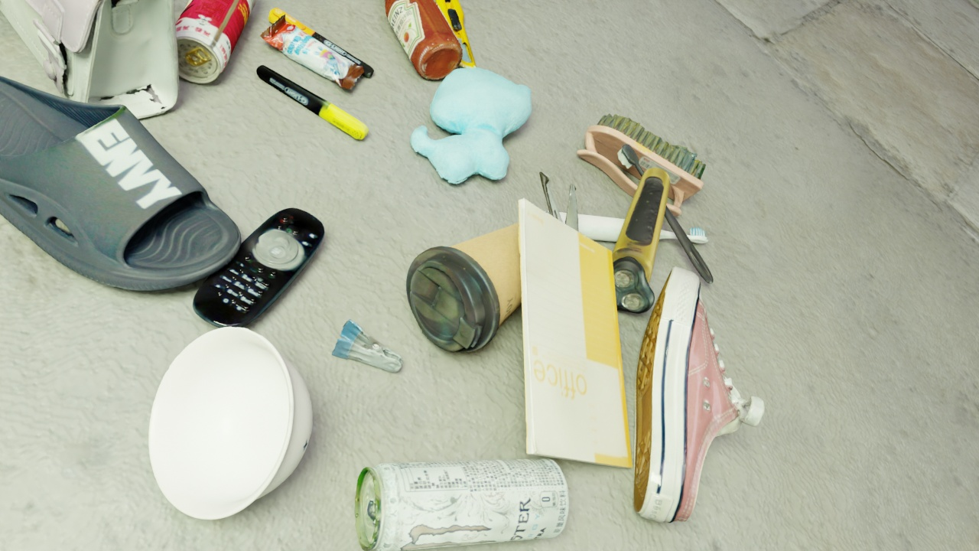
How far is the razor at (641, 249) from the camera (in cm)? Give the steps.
Edge pixels: (651, 168), (631, 312)
True span parallel to the image plane: about 15.0 cm
Span in the image = sqrt((651 - 631)^2 + (312 - 168)^2) = 145 px
Focal length: about 700 px
Depth = focal length * true span / span in the image = 700 * 15.0 / 145 = 72.4 cm
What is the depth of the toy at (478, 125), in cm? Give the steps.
Edge pixels: (494, 72), (448, 182)
True span parallel to the image plane: about 12.9 cm
Span in the image = sqrt((494 - 448)^2 + (182 - 72)^2) = 119 px
Depth = focal length * true span / span in the image = 700 * 12.9 / 119 = 75.9 cm
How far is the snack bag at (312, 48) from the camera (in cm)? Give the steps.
Edge pixels: (269, 26), (356, 82)
True span parallel to the image plane: about 10.8 cm
Span in the image = sqrt((356 - 269)^2 + (82 - 26)^2) = 103 px
Depth = focal length * true span / span in the image = 700 * 10.8 / 103 = 73.4 cm
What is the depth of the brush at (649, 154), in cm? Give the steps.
Edge pixels: (586, 131), (698, 192)
True span parallel to the image plane: about 14.9 cm
Span in the image = sqrt((698 - 586)^2 + (192 - 131)^2) = 128 px
Depth = focal length * true span / span in the image = 700 * 14.9 / 128 = 81.5 cm
